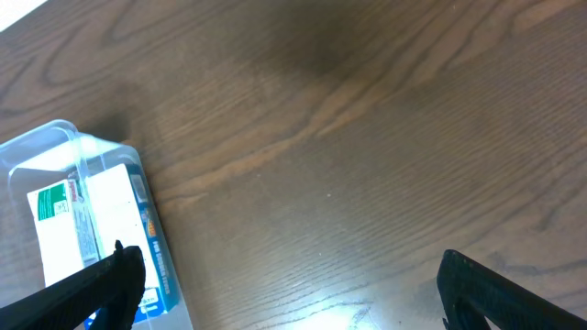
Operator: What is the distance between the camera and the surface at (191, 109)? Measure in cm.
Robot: 35.4
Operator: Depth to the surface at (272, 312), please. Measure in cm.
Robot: 32.0
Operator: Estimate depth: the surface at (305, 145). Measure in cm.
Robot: 32.5
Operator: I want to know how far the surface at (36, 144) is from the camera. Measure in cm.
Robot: 29.9
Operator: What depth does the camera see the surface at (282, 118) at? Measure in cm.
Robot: 33.2
